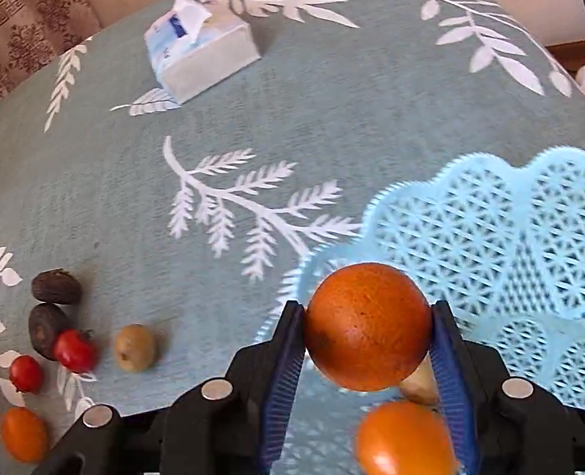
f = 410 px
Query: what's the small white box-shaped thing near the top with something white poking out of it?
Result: a pack of tissues
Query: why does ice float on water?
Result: ice floats because it's less dense than liquid water.
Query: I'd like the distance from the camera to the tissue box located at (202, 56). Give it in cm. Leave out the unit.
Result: 33.6
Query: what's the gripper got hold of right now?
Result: it's holding a round orange fruit.
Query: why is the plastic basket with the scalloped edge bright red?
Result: it isn't red, the scalloped basket is light blue.
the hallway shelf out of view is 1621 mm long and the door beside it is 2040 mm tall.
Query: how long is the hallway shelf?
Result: the hallway shelf is 1621 mm long.
